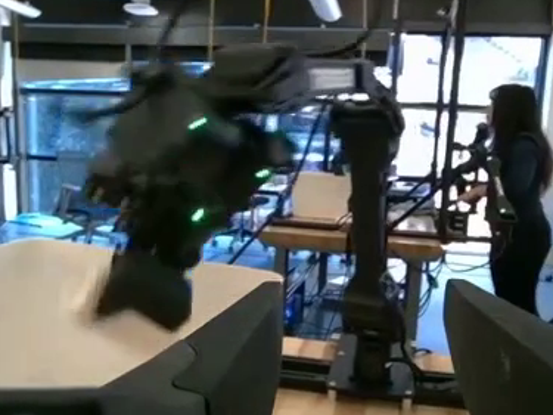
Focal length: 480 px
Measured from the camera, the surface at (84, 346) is 0.57 meters away.
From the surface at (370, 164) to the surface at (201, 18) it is 4.72 meters.
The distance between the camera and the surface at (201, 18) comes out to 4.87 meters.
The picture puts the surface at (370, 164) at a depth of 0.59 meters.
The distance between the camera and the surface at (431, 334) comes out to 2.89 meters.
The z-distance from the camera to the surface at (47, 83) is 5.16 meters.
